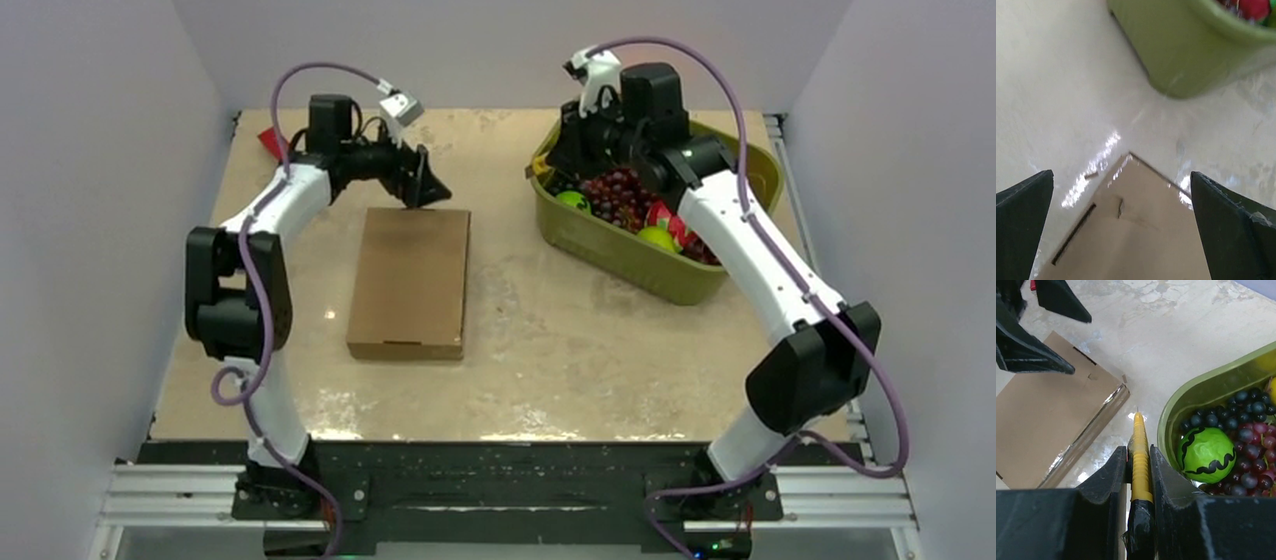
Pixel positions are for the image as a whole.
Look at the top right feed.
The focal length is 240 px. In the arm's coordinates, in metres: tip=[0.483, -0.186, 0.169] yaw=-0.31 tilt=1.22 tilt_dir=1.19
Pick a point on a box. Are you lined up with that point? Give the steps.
Box: pixel (1136, 232)
Going straight down, the gripper lands at: (1105, 193)
Gap right in the picture ~ 0.030 m
Gap up in the picture ~ -0.035 m
Picture right, in the arm's axes = (cos(yaw), sin(yaw)) = (cos(-0.31), sin(-0.31)) = (0.952, -0.305)
Picture up, in the arm's axes = (-sin(yaw), cos(yaw)) = (0.305, 0.952)
Move = gap right * picture right + gap up * picture up = 0.030 * (0.952, -0.305) + (-0.035) * (0.305, 0.952) = (0.018, -0.042) m
Target = tip + move = (0.483, -0.186) + (0.018, -0.042) = (0.501, -0.228) m
Distance to move = sqrt(0.018**2 + (-0.042)**2) = 0.046 m
Lined up (within 0.02 m)? 0.046 >= 0.02, so no
